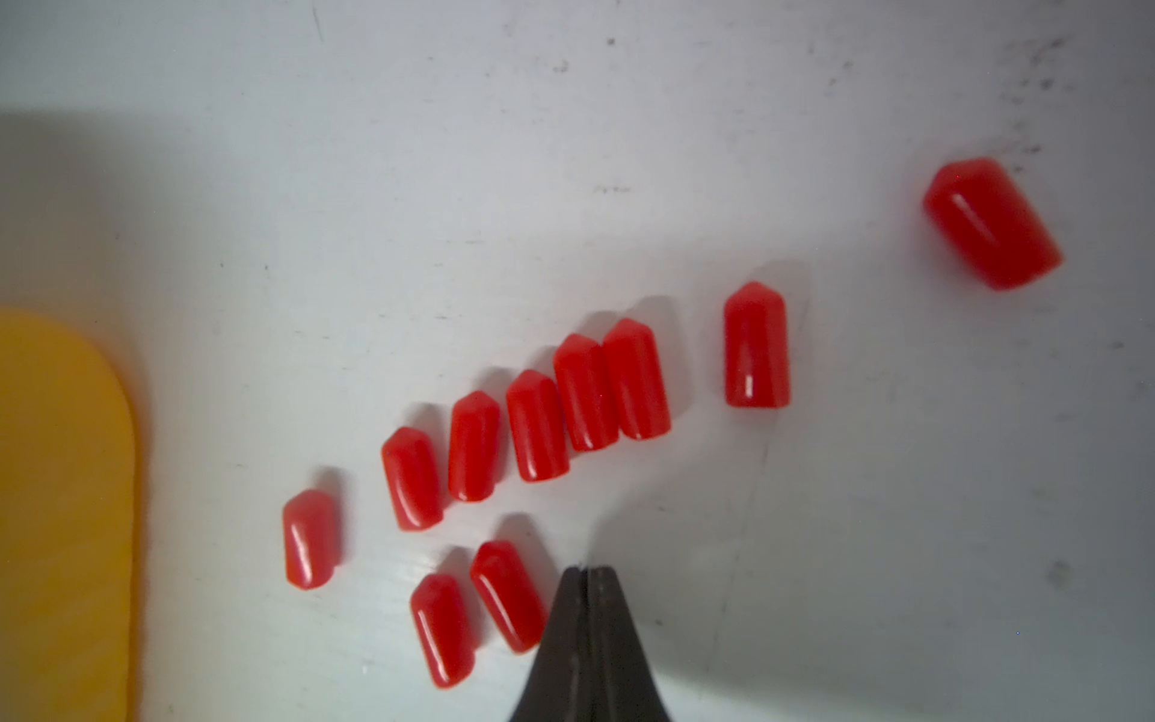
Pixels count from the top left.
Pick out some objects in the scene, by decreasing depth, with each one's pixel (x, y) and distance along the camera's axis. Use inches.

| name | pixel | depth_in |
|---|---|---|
| red plastic cap | [311, 519] | 4.2 |
| red plastic cap | [409, 467] | 3.9 |
| red plastic cap | [447, 641] | 3.9 |
| red plastic cap | [474, 438] | 3.7 |
| red plastic cap | [498, 575] | 3.7 |
| red plastic cap | [536, 421] | 3.6 |
| red plastic cap | [585, 387] | 3.5 |
| red plastic cap | [631, 355] | 3.4 |
| red plastic cap | [757, 374] | 3.2 |
| red plastic cap | [977, 206] | 2.9 |

